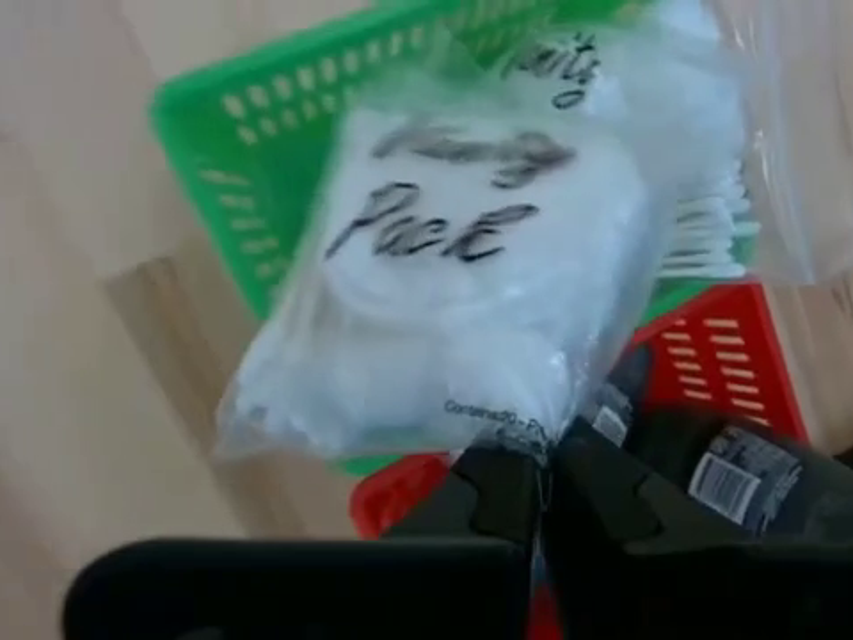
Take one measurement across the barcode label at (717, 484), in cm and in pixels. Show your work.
Real size ~ 1.8 cm
Endpoints: (694, 473), (748, 500)
Size in pixels = sqrt((748 - 694)**2 + (500 - 473)**2) = 60 px
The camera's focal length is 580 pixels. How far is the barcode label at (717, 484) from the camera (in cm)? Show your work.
Distance = focal length * real size / size in pixels = 580 * 1.8 / 60 = 17.4 cm
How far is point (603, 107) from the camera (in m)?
0.16
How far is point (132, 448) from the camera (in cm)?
19.6
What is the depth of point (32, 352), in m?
0.18
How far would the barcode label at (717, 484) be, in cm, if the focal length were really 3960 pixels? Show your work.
Distance = focal length * real size / size in pixels = 3960 * 1.8 / 60 = 118.8 cm
